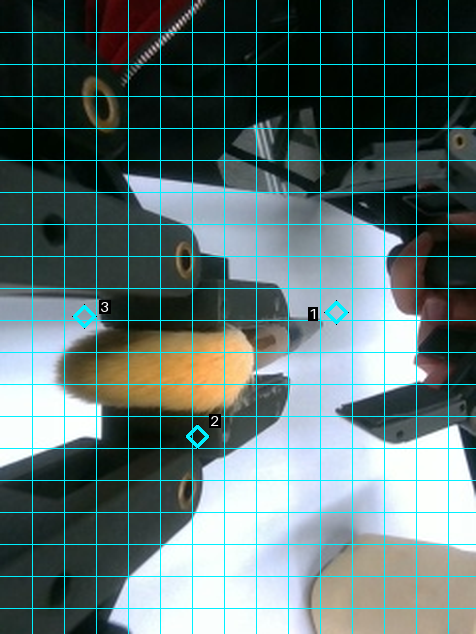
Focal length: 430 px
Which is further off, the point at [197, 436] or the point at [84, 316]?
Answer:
The point at [84, 316].
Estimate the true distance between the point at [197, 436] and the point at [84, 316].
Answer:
Approximately 0.170m.
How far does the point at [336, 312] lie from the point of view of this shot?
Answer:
Depth: 0.372m.
